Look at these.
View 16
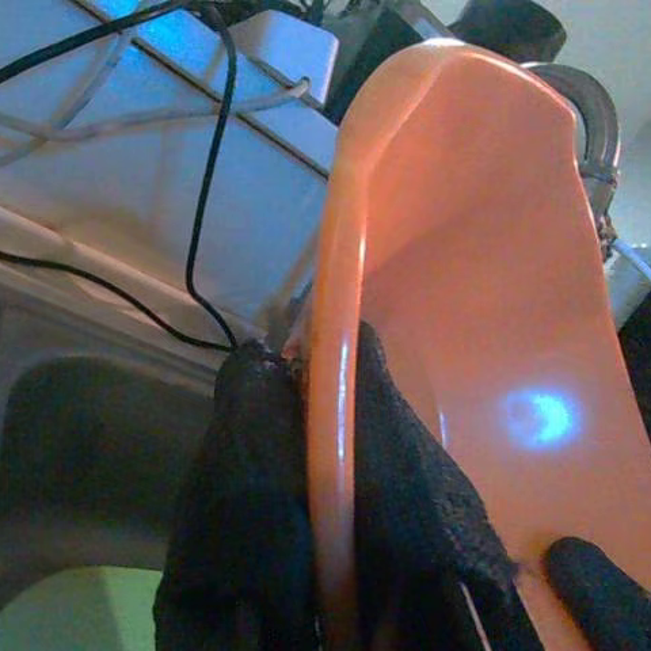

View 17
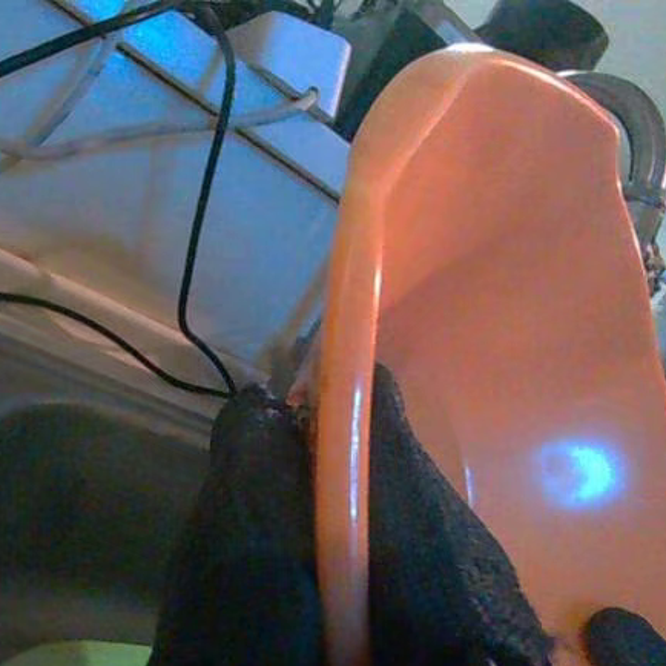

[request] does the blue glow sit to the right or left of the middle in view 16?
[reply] Right
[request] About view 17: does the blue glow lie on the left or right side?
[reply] Right
